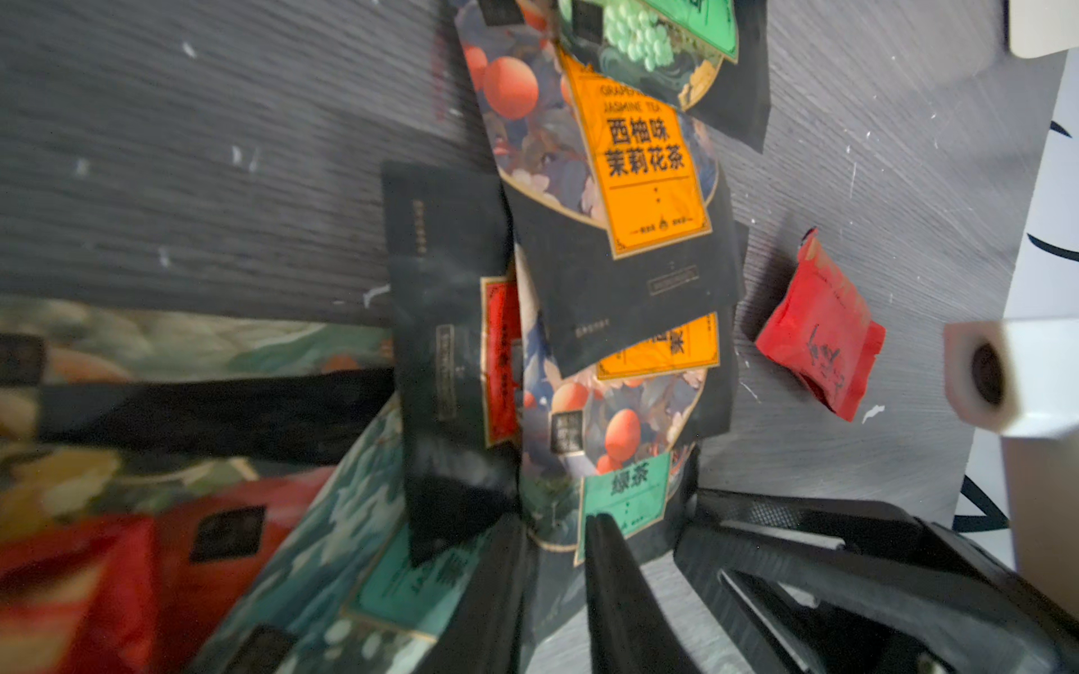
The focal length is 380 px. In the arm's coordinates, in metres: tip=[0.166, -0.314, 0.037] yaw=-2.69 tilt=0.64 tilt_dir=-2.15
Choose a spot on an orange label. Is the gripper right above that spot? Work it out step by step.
Orange label: at (642, 158)
Where the gripper would land: (544, 539)
Gap right in the picture ≈ 0.029 m
Gap up in the picture ≈ 0.089 m
Picture right, in the arm's axes = (cos(yaw), sin(yaw)) = (cos(-2.69), sin(-2.69)) = (-0.900, -0.436)
Picture up, in the arm's axes = (-sin(yaw), cos(yaw)) = (0.436, -0.900)
Move = gap right * picture right + gap up * picture up = 0.029 * (-0.900, -0.436) + 0.089 * (0.436, -0.900) = (0.013, -0.093) m
Target = tip + move = (0.166, -0.314) + (0.013, -0.093) = (0.179, -0.407) m
Length of the move = sqrt(0.013^2 + (-0.093)^2) = 0.094 m
Lined up (within 0.02 m)? 0.094 >= 0.02, so no
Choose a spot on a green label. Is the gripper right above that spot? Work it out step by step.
Green label: at (628, 484)
Where the gripper would land: (544, 539)
Gap right in the picture ≈ 0.026 m
Gap up in the picture ≈ 0.006 m
Picture right, in the arm's axes = (cos(yaw), sin(yaw)) = (cos(-2.69), sin(-2.69)) = (-0.900, -0.436)
Picture up, in the arm's axes = (-sin(yaw), cos(yaw)) = (0.436, -0.900)
Move = gap right * picture right + gap up * picture up = 0.026 * (-0.900, -0.436) + 0.006 * (0.436, -0.900) = (-0.021, -0.017) m
Target = tip + move = (0.166, -0.314) + (-0.021, -0.017) = (0.145, -0.331) m
Length of the move = sqrt((-0.021)^2 + (-0.017)^2) = 0.027 m
Lined up (within 0.02 m)? 0.027 >= 0.02, so no
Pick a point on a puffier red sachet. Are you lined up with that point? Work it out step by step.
Puffier red sachet: at (824, 332)
Where the gripper would land: (544, 539)
Gap right in the picture ≈ 0.157 m
Gap up in the picture ≈ 0.034 m
Picture right, in the arm's axes = (cos(yaw), sin(yaw)) = (cos(-2.69), sin(-2.69)) = (-0.900, -0.436)
Picture up, in the arm's axes = (-sin(yaw), cos(yaw)) = (0.436, -0.900)
Move = gap right * picture right + gap up * picture up = 0.157 * (-0.900, -0.436) + 0.034 * (0.436, -0.900) = (-0.126, -0.099) m
Target = tip + move = (0.166, -0.314) + (-0.126, -0.099) = (0.040, -0.413) m
Length of the move = sqrt((-0.126)^2 + (-0.099)^2) = 0.160 m
Lined up (within 0.02 m)? 0.160 >= 0.02, so no
